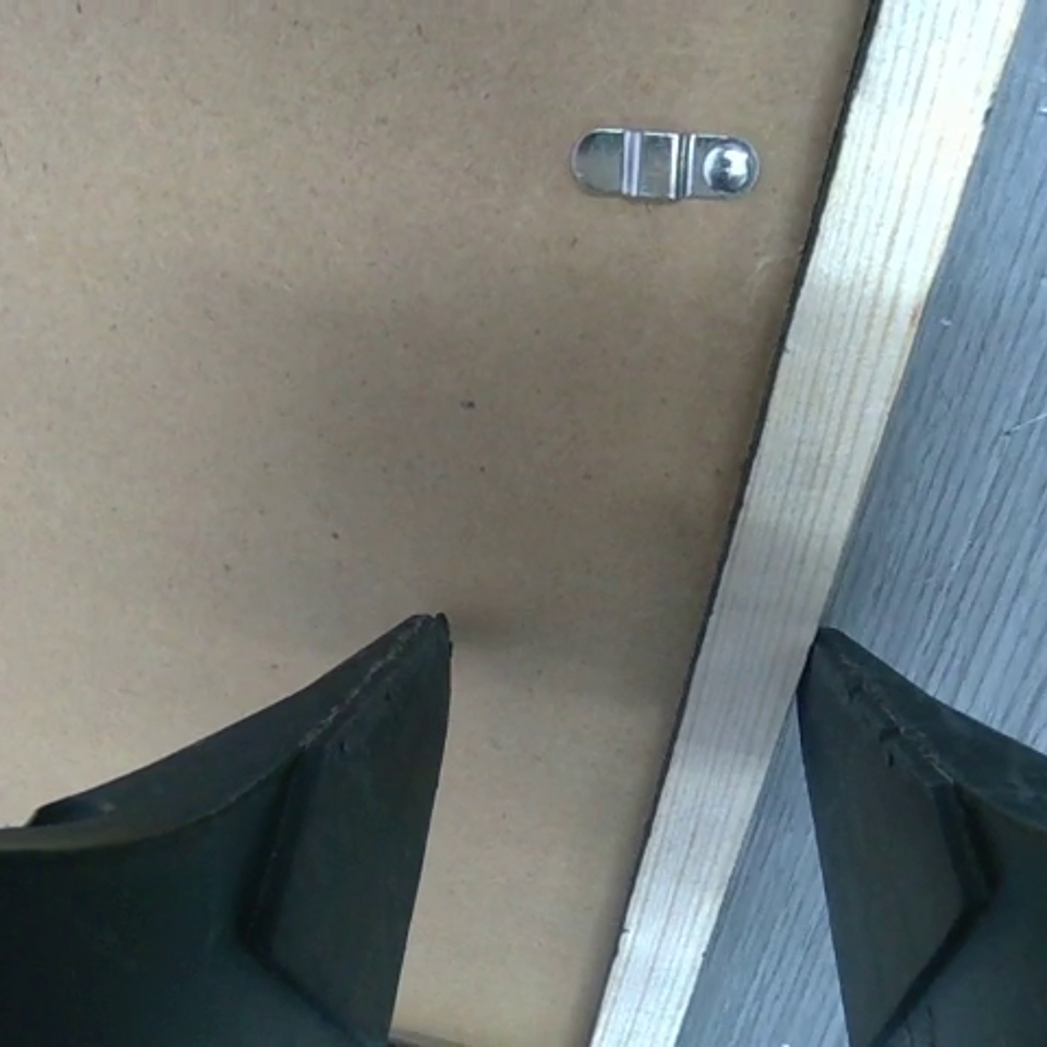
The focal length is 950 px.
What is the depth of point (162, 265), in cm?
14.4
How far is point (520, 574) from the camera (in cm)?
15.8
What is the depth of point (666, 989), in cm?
17.9
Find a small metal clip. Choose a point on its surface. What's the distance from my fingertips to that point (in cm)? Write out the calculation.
Where the fingertips would meet: pixel (620, 642), depth: about 14.9 cm
Small metal clip: pixel (640, 164), depth: about 12.5 cm
Ahead = object depth - fingertip depth = 12.5 - 14.9 = -2.4 cm
Right of the fingertips: about 0.3 cm
Down from the fingertips: about -6.6 cm
Total distance = sqrt(ahead^2 + right^2 + down^2) = sqrt((-2.4)^2 + 0.3^2 + (-6.6)^2) = 7.0 cm
